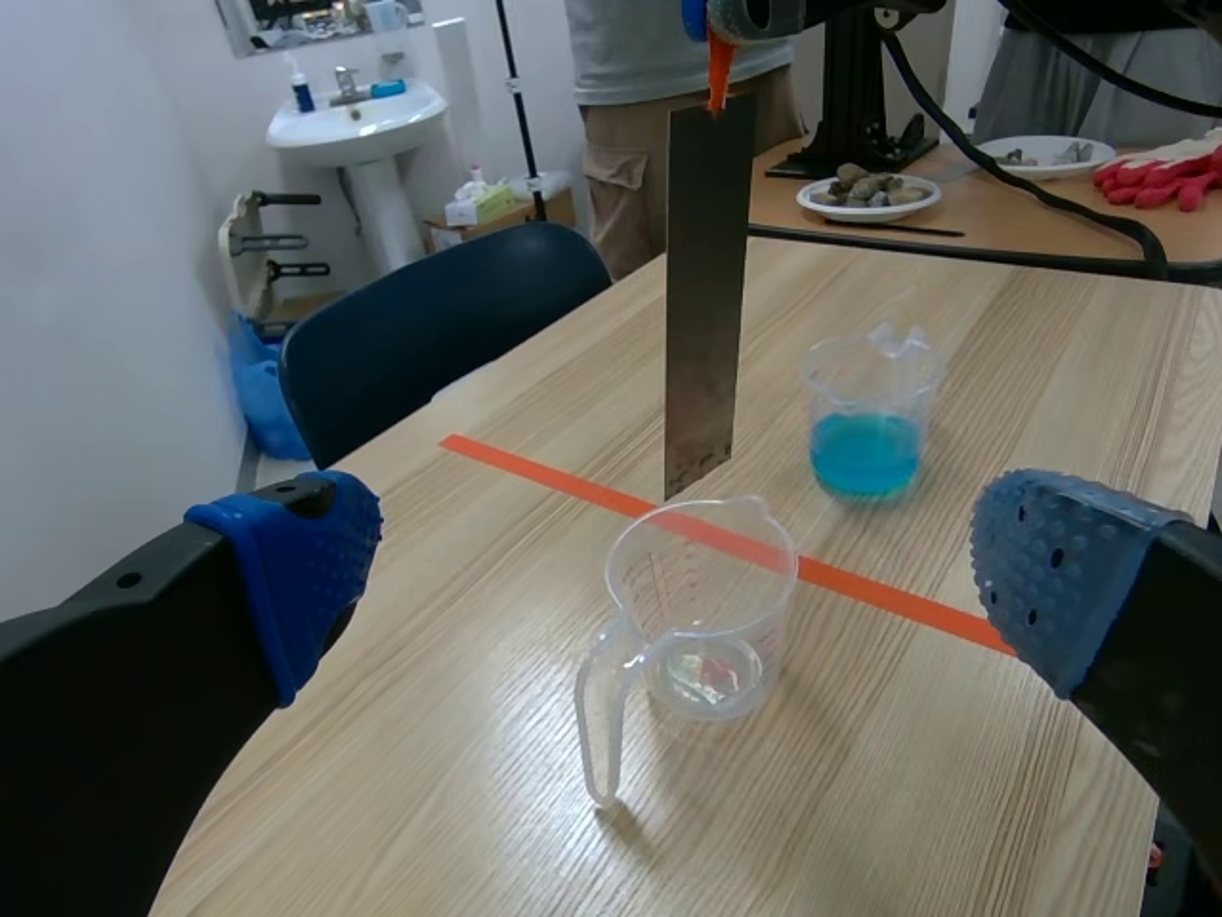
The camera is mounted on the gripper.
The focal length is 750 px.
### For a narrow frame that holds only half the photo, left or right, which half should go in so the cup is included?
right

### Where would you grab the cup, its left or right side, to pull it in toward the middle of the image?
left

